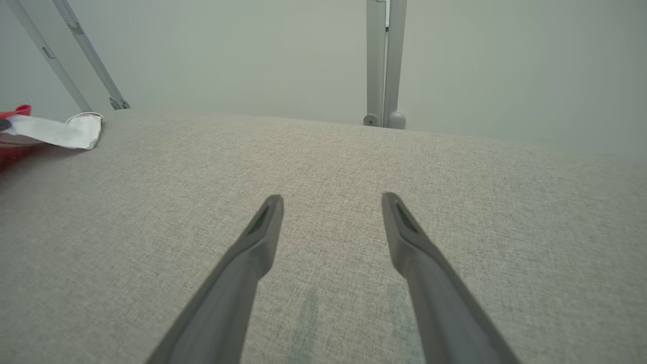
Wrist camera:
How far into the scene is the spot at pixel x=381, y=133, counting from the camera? Approximately 0.309 metres
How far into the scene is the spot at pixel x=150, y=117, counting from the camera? Approximately 0.412 metres
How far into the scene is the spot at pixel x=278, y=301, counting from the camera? Approximately 0.145 metres
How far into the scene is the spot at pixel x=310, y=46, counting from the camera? Approximately 0.562 metres
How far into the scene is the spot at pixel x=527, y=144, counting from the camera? Approximately 0.266 metres
